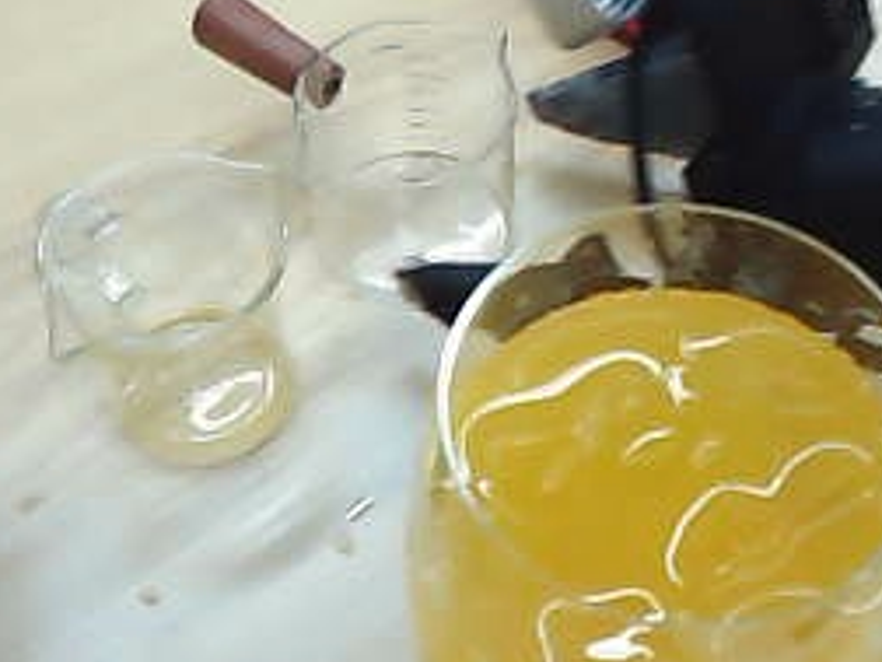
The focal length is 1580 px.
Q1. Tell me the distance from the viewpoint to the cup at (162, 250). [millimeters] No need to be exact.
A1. 463

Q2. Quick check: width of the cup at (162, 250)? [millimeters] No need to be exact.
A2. 62

